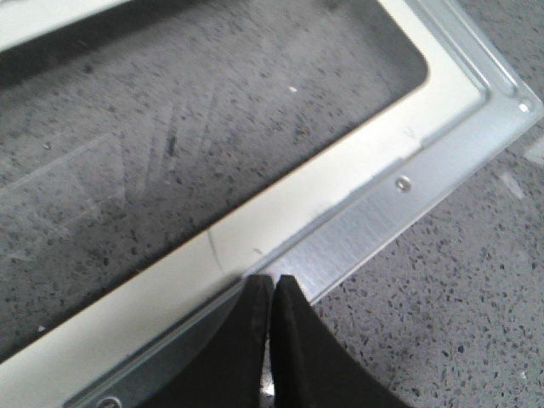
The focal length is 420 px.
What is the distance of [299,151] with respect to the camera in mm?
198

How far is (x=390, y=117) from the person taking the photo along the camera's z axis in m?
0.172

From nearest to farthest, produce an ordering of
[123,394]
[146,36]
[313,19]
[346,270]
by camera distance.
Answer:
[123,394] < [346,270] < [146,36] < [313,19]

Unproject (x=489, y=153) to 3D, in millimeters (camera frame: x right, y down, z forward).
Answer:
(89, -14, 174)

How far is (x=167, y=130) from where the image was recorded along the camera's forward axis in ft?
0.619

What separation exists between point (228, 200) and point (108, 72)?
8.1 centimetres

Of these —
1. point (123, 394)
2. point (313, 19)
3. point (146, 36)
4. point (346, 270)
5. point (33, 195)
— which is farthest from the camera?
point (313, 19)

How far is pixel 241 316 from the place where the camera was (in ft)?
0.290

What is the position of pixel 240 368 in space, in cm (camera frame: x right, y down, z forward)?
(-0.5, 3.0, 7.0)

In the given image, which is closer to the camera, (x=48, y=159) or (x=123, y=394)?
(x=123, y=394)

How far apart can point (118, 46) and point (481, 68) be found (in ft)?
0.547

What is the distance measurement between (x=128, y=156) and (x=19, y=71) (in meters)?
0.062

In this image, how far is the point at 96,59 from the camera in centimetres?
19.5

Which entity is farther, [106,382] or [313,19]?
[313,19]

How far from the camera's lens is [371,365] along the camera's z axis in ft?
0.559

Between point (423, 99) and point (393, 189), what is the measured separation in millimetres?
45

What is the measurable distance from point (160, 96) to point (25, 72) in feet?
0.190

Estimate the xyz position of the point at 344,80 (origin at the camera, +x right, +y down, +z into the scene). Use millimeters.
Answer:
(37, -55, 216)

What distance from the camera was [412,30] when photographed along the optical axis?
19.0cm

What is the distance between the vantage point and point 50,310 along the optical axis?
0.512 ft

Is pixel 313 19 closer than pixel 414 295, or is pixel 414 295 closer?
pixel 414 295

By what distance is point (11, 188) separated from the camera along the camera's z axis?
169 millimetres

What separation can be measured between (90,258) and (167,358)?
60mm
